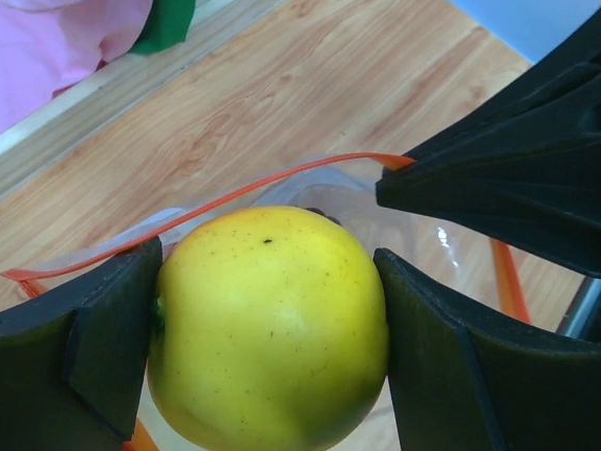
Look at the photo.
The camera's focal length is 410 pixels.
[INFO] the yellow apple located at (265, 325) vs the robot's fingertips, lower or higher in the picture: lower
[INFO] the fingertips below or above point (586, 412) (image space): above
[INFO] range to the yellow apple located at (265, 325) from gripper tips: 5.0 cm
